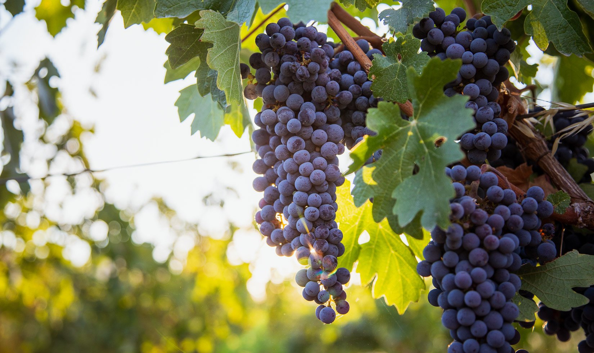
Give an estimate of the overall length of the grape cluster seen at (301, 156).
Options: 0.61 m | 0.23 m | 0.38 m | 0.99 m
0.23 m
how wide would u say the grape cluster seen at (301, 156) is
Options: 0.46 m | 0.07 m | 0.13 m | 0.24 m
0.07 m
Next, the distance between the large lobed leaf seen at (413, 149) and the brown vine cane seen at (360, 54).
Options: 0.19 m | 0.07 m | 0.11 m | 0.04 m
0.11 m
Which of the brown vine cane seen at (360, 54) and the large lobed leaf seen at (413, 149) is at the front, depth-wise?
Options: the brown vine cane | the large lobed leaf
the large lobed leaf
